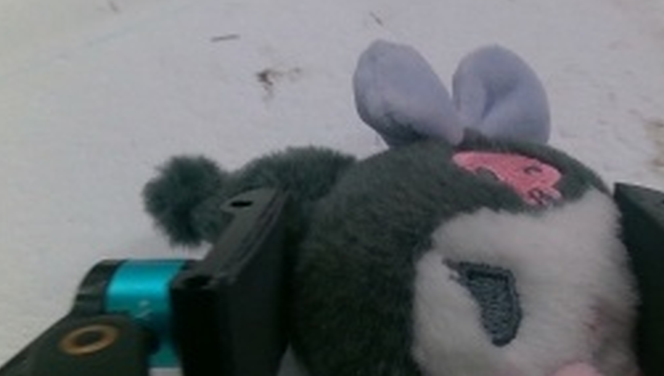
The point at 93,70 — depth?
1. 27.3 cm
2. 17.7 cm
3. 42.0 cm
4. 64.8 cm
2.
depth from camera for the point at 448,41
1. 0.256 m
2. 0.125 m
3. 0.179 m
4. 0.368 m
3.
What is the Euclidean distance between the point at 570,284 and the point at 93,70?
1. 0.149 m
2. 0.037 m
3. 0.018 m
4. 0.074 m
1.
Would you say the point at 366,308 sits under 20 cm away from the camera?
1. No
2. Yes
2.
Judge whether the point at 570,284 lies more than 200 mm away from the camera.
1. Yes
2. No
2.
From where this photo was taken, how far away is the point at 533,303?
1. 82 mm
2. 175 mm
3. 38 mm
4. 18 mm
1.
